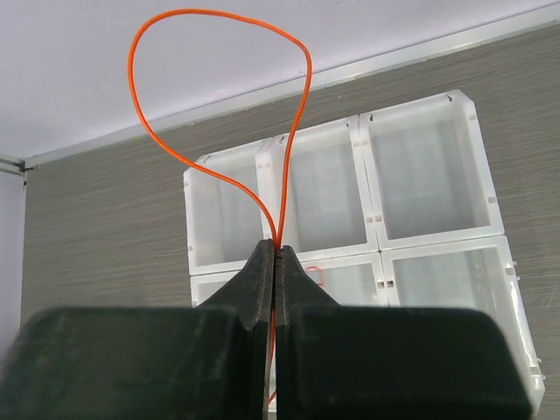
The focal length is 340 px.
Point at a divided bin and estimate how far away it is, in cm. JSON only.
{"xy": [432, 192], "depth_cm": 42.8}
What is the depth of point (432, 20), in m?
0.434
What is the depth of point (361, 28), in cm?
43.6
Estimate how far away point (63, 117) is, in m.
0.583
